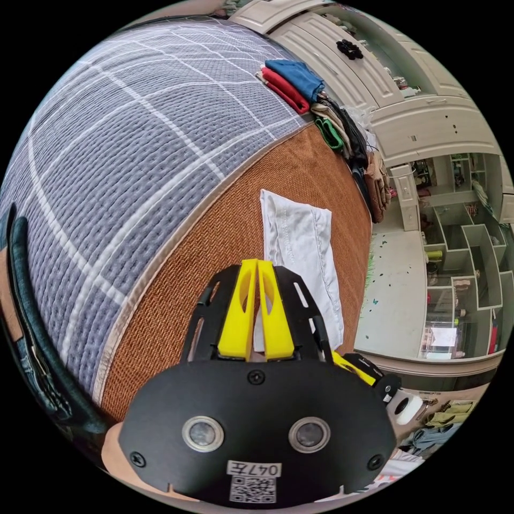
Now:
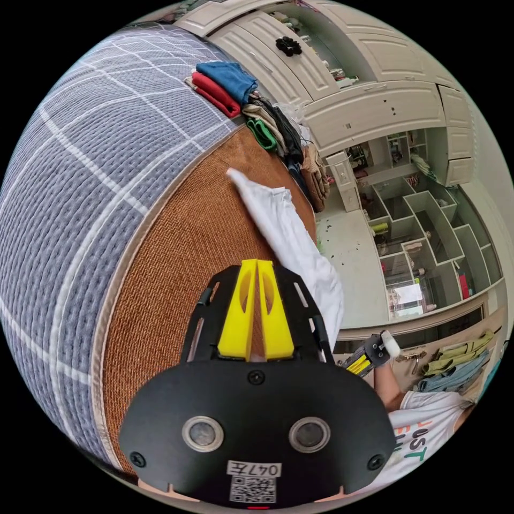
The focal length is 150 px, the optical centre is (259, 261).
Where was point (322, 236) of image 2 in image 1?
[375, 251]
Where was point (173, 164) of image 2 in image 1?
[249, 145]
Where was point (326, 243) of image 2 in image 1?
[378, 259]
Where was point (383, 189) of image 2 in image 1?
[444, 214]
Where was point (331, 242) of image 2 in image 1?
[383, 259]
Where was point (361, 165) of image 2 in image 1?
[424, 183]
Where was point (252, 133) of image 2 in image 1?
[320, 131]
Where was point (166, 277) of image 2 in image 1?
[229, 235]
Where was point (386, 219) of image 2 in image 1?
[442, 247]
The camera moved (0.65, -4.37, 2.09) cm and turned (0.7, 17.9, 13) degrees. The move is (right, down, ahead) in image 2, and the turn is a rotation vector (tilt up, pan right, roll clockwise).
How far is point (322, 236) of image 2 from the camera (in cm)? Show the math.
Match in image 1: (375, 251)
Lens distortion: too large to triangulate
Estimated depth ~ 224.1 cm
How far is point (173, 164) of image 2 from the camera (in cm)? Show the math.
Match in image 1: (249, 145)
Lens distortion: too large to triangulate
Estimated depth ~ 23.2 cm
